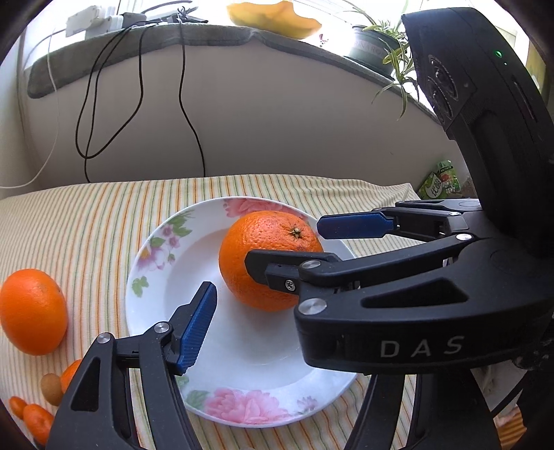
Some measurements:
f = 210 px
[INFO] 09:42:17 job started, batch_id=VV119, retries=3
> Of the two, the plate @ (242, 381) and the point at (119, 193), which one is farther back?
point at (119, 193)
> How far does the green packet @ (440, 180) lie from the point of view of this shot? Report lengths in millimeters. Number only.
575
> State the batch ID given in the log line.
The batch ID is VV119.
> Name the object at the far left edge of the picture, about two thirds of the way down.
A round orange fruit
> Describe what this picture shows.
A black gripper is at a round orange fruit over a white floral plate on a striped cloth, with more orange fruits at the left and a potted plant on a ledge behind.
